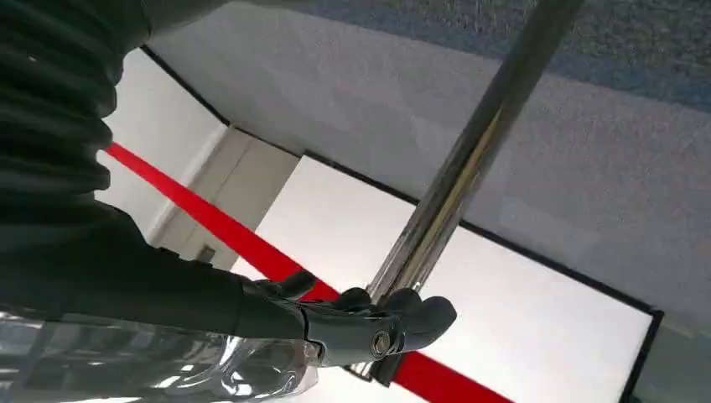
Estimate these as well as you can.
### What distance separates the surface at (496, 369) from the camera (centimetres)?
237.3 centimetres

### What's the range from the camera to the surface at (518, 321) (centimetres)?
237.8 centimetres

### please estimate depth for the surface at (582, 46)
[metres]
0.857 metres

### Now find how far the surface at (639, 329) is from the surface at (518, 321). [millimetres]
690 millimetres

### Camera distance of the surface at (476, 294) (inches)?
97.1 inches

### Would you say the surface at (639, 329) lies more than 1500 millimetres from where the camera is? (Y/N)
Y

